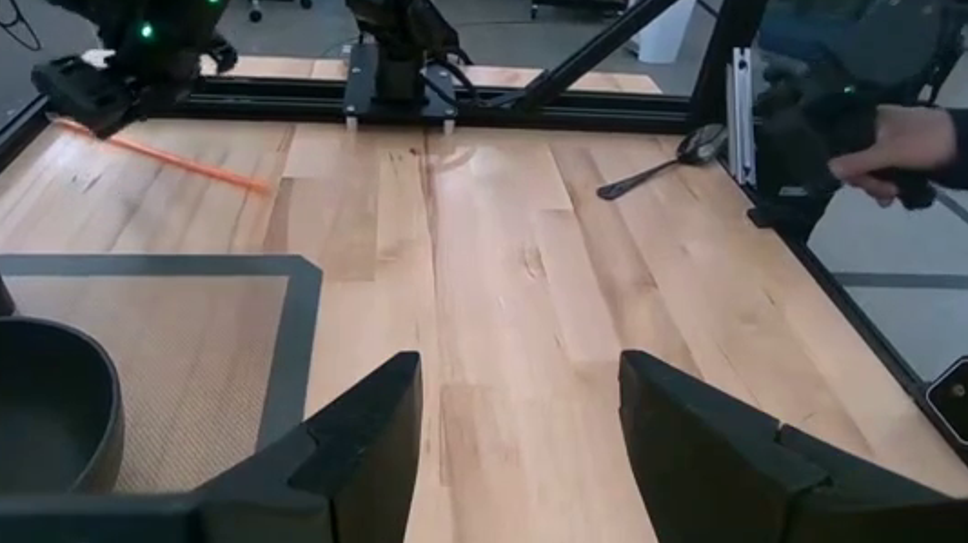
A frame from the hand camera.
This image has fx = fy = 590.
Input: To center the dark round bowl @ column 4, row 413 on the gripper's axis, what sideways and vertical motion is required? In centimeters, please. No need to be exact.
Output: The gripper should go 26 cm left and 12 cm down.
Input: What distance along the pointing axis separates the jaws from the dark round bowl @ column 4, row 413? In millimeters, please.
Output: It's 170 mm.
